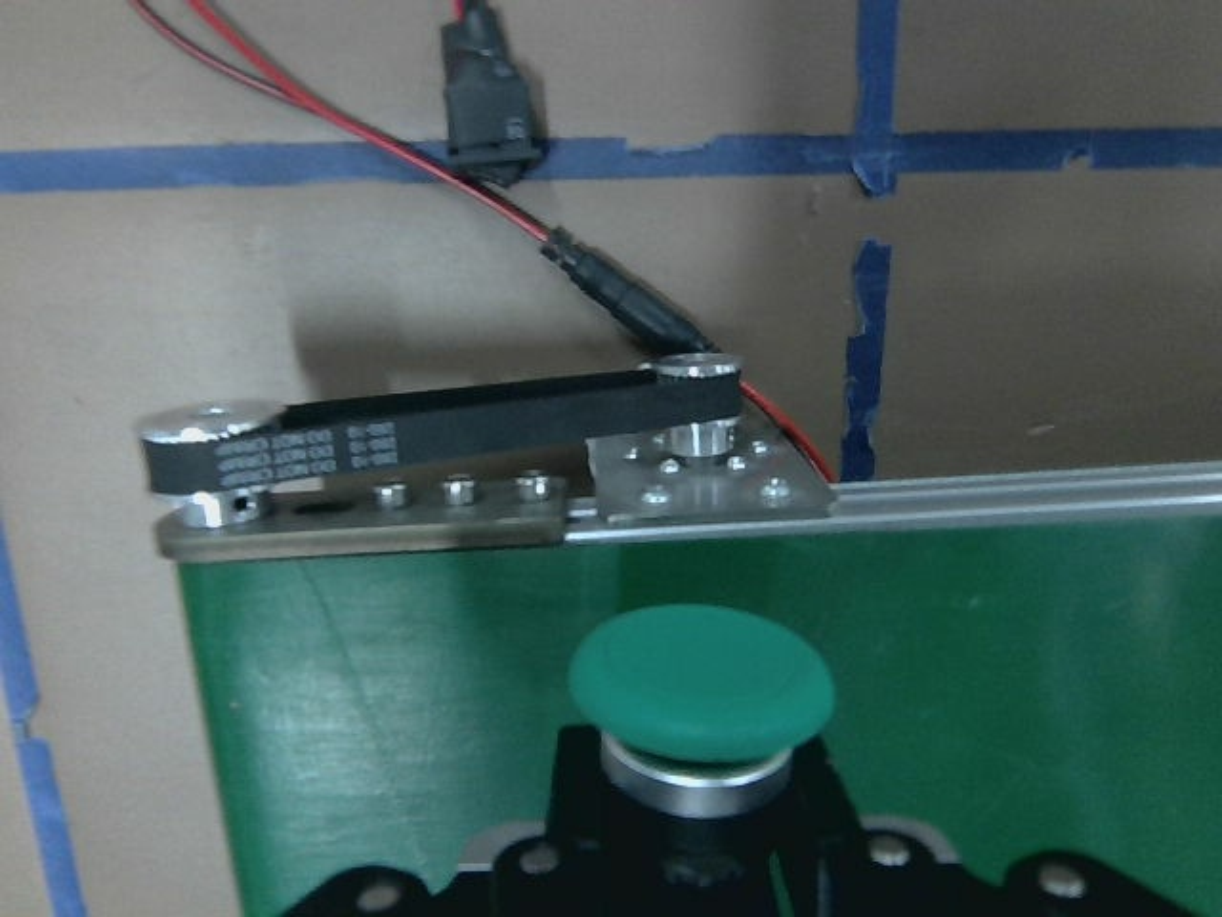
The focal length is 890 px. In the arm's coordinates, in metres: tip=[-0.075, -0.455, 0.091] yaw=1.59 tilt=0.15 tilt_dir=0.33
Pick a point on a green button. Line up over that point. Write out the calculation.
Green button: at (690, 682)
Spot straight below the gripper: (645, 576)
Error right in the image ~ -0.001 m
Error up in the image ~ 0.029 m (measured parallel to the ground, though from here the point appears below the landing spot)
Image right, in the arm's axes = (cos(yaw), sin(yaw)) = (cos(1.59), sin(1.59)) = (-0.019, 1.000)
Image up, in the arm's axes = (-sin(yaw), cos(yaw)) = (-1.000, -0.019)
Move = error right * image right + error up * image up = -0.001 * (-0.019, 1.000) + 0.029 * (-1.000, -0.019) = (-0.029, -0.002) m
Target = tip + move = (-0.075, -0.455) + (-0.029, -0.002) = (-0.104, -0.457) m
Length of the move = sqrt((-0.029)**2 + (-0.002)**2) = 0.029 m
Lined up already (within 0.02 m)? 0.029 >= 0.02, so no
